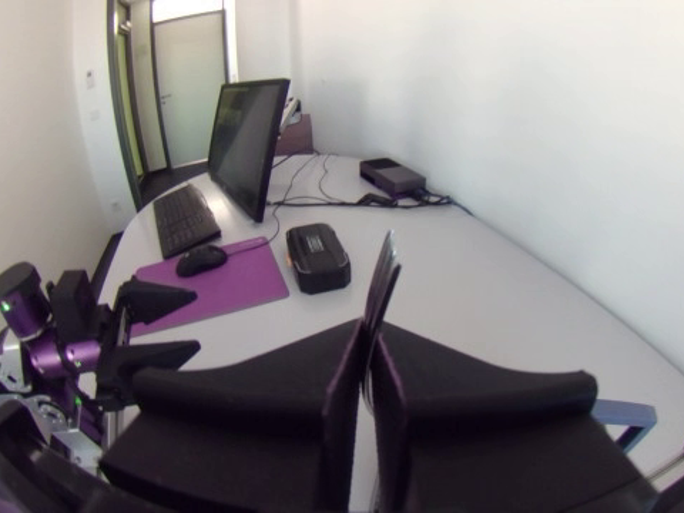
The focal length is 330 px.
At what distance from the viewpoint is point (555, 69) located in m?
0.471

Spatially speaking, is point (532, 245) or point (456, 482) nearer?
point (456, 482)

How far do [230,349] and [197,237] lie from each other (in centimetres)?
38.0

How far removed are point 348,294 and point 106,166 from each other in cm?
254.1

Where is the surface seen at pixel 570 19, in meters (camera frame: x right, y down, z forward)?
(0.434, -0.460, 0.380)

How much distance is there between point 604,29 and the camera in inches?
12.75

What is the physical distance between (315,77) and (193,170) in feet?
8.606

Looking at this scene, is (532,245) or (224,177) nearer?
(532,245)

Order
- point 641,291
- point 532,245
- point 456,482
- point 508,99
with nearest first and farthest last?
point 456,482
point 641,291
point 508,99
point 532,245

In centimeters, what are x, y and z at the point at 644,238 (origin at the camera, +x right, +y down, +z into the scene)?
(54.4, -2.4, 39.4)

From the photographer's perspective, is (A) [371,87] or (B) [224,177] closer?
(B) [224,177]

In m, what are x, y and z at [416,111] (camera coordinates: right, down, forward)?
(0.241, -0.477, 0.974)

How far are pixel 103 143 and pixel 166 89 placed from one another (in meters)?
1.878

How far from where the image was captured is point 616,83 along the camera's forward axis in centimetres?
35.6

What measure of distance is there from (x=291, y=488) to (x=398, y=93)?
1.196 metres

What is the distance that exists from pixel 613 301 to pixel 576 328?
12.9cm

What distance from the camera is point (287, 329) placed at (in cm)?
53.5

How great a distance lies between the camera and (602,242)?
492 mm

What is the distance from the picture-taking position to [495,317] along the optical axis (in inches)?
20.66

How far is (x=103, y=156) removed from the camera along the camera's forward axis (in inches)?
78.67

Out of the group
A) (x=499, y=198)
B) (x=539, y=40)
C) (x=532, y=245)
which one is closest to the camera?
(x=539, y=40)

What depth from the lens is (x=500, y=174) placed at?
0.720 metres

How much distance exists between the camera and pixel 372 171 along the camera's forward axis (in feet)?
3.381
